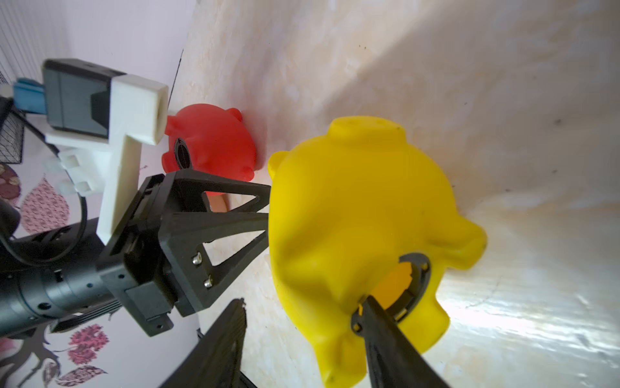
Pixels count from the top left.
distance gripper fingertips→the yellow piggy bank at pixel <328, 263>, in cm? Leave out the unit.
2.5

